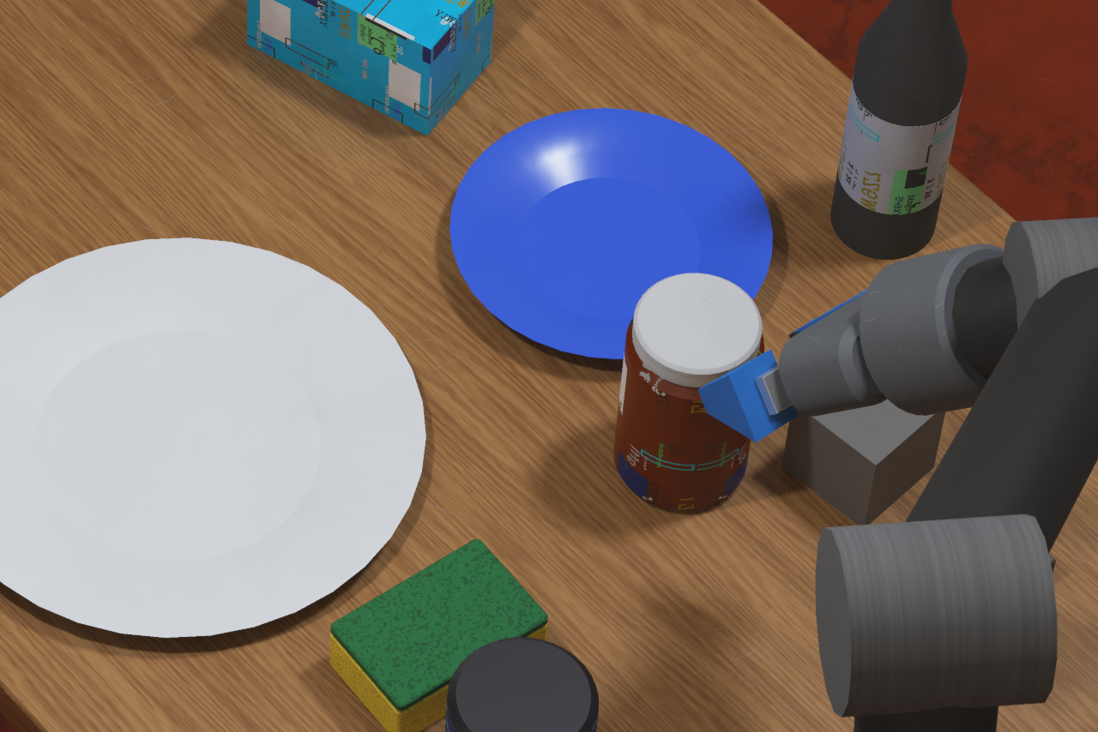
Need depth of the sponge at (430,634) from the camera. [feet] Answer: 7.1
Please report the distance between the lens and the spot at pixel (133,600). [feet] Answer: 7.2
Can you measure the sponge at (430,634) to the jar at (665,398)? [feet] Answer: 0.6
Can you estimate how far the block at (862,456) is from the plate at (196,437)? [feet] Answer: 1.2
how far away is the jar at (665,398) from the camera in this shot
[feet] Answer: 7.1
Estimate the distance that separates the spot at pixel (264,602) and the spot at pixel (868,349). [feet] Answer: 1.3
The plate at (196,437) — depth? [feet] Answer: 7.4
